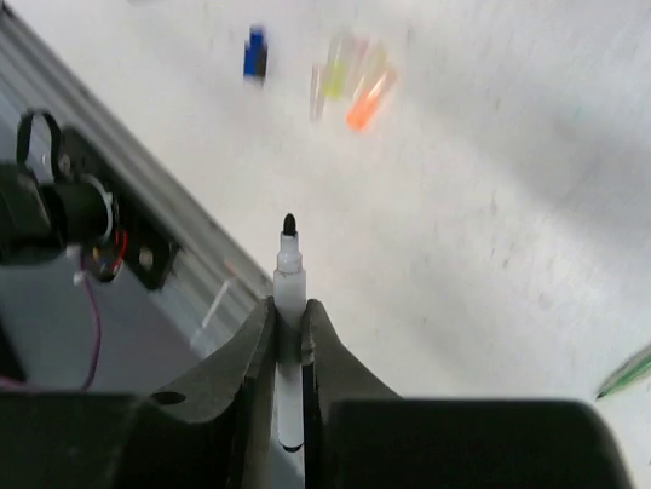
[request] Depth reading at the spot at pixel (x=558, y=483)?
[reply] I'd estimate 1.2 inches.
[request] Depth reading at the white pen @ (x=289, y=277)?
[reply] I'd estimate 5.1 inches.
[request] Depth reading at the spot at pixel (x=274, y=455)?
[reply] I'd estimate 16.6 inches.
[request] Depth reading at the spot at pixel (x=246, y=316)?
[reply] I'd estimate 16.2 inches.
